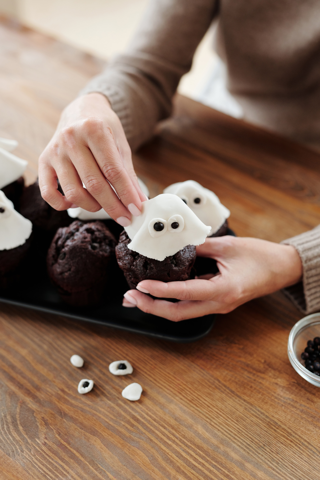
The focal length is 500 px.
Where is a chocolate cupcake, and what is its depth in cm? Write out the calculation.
Position in the image: (160, 242)
Endpoints: (127, 281), (189, 208)
Span in pixels = √((189 - 127)² + (281 - 208)²) = 96 px
True span ≈ 7.1 cm
Depth = focal length · true span / span in pixels = 500 · 7.1 / 96 = 37.0 cm
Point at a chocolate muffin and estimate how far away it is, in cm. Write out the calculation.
Position in the image: (81, 261)
Endpoints: (74, 305), (88, 222)
Span in pixels = √((88 - 74)² + (305 - 222)²) = 84 px
True span ≈ 6.9 cm
Depth = focal length · true span / span in pixels = 500 · 6.9 / 84 = 41.1 cm
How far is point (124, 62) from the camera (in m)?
0.570
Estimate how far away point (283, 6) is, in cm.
57.2
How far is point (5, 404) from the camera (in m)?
0.385
